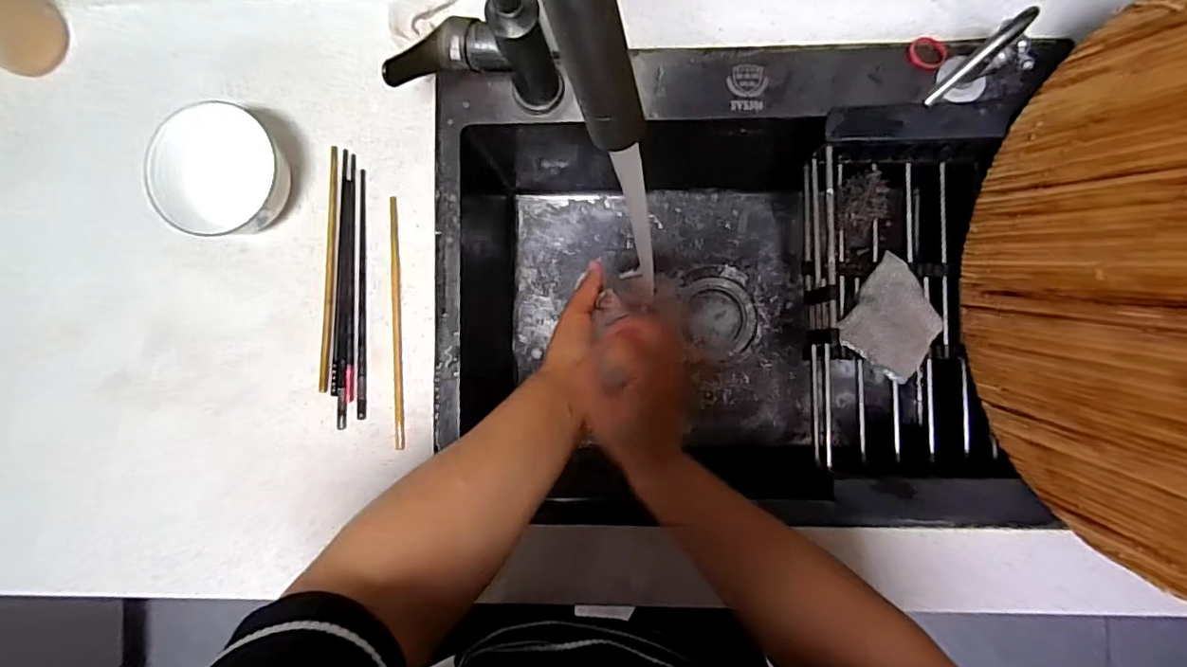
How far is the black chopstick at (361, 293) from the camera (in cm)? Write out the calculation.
Opposite edges: (361, 169), (361, 420)
Actual size ≈ 23.5 cm
Size in pixels = 420 − 169 = 251 px
Focal length ≈ 560 px
Depth = focal length × actual size / size in pixels = 560 × 23.5 / 251 = 52.4 cm
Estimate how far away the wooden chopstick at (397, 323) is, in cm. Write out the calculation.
Opposite edges: (392, 196), (400, 450)
Actual size ≈ 23.7 cm
Size in pixels = √((400 − 392)² + (450 − 196)²) = 254 px
Depth = focal length × actual size / size in pixels = 560 × 23.7 / 254 = 52.3 cm
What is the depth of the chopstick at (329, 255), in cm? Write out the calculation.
Opposite edges: (337, 147), (323, 393)
Actual size ≈ 23.5 cm
Size in pixels = √((337 − 323)² + (393 − 147)²) = 246 px
Depth = focal length × actual size / size in pixels = 560 × 23.5 / 246 = 53.5 cm
